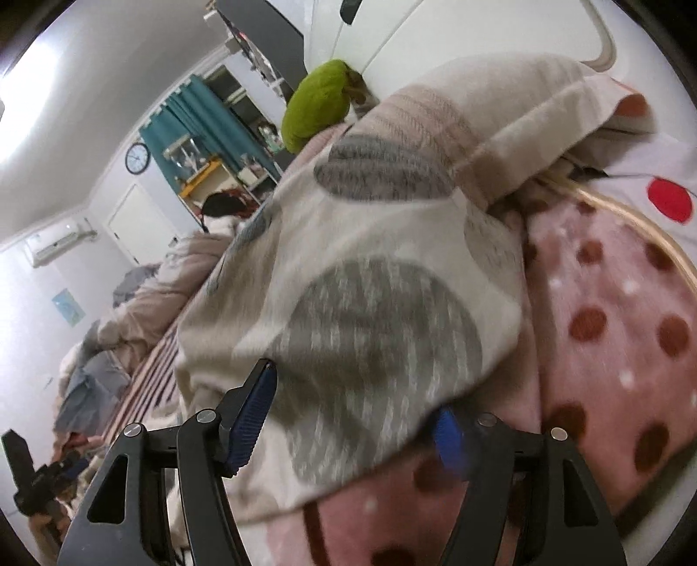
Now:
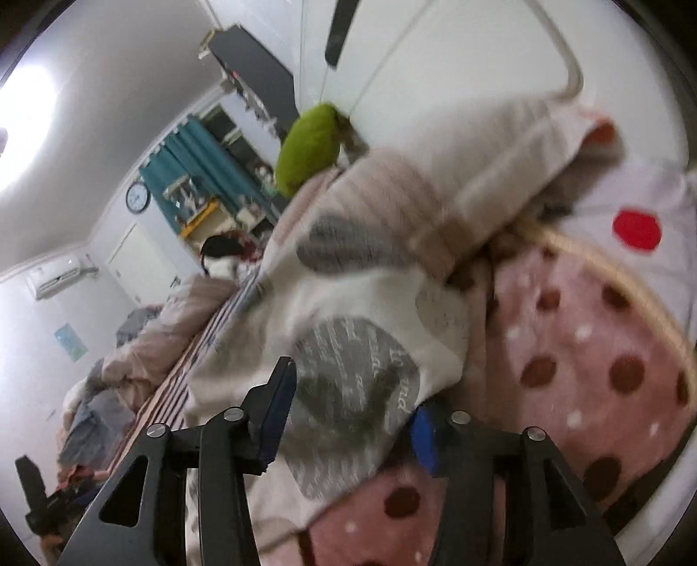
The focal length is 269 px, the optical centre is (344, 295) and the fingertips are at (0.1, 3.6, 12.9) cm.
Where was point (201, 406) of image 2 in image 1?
[193, 361]
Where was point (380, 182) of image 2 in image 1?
[410, 113]
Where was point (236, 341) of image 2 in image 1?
[234, 281]
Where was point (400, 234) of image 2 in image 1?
[437, 162]
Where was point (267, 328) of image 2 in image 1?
[273, 265]
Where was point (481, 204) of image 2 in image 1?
[518, 147]
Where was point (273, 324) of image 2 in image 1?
[281, 260]
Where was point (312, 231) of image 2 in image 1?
[331, 152]
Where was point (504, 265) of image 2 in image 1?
[538, 215]
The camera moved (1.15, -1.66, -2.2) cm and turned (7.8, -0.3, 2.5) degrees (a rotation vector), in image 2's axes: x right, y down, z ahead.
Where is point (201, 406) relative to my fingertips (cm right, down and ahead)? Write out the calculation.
Match in image 1: (193, 361)
Lens distortion: too large to triangulate
Estimated depth ≈ 15.5 cm
Right of the camera ≈ -9.9 cm
Down from the camera ≈ 7.7 cm
From the fingertips = (right, down, depth) - fingertips = (-9.9, 7.7, 15.5) - (0.1, 3.6, 12.9) = (-10.0, 4.1, 2.6) cm
Is that point where the fingertips would close? no
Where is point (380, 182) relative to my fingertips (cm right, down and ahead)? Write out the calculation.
Match in image 1: (410, 113)
Lens distortion: too large to triangulate
Estimated depth ≈ 16.7 cm
Right of the camera ≈ 2.4 cm
Down from the camera ≈ -7.5 cm
From the fingertips = (right, down, depth) - fingertips = (2.4, -7.5, 16.7) - (0.1, 3.6, 12.9) = (2.3, -11.1, 3.8) cm
Is that point where the fingertips would close? no
